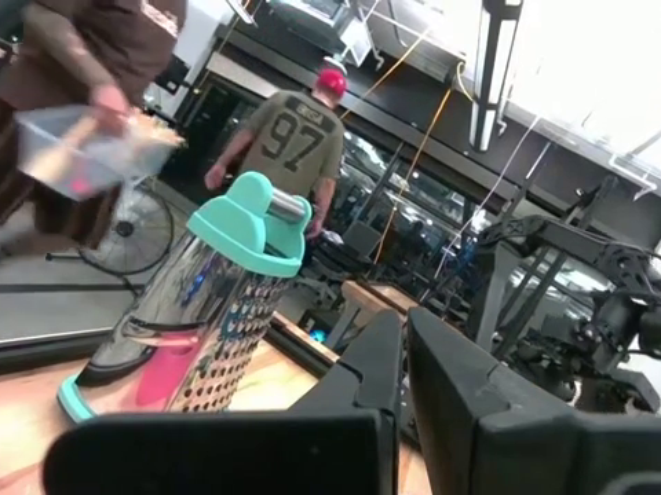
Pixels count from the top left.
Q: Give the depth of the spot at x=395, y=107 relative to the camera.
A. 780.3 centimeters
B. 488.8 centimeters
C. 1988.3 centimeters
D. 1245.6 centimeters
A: B. 488.8 centimeters
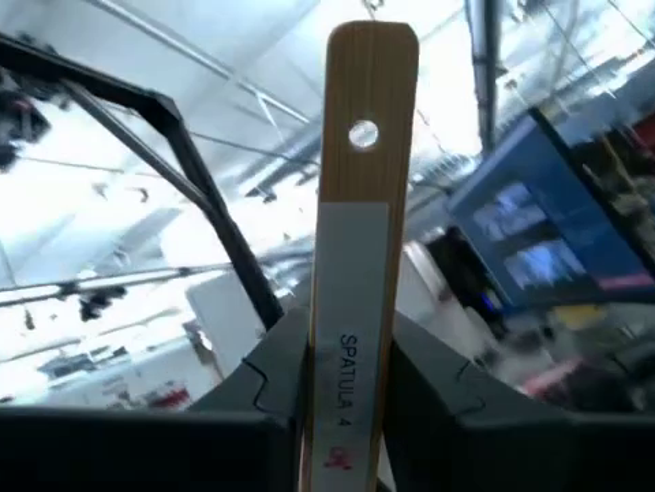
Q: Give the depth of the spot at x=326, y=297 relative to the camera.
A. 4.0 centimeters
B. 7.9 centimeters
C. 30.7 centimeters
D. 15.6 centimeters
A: B. 7.9 centimeters
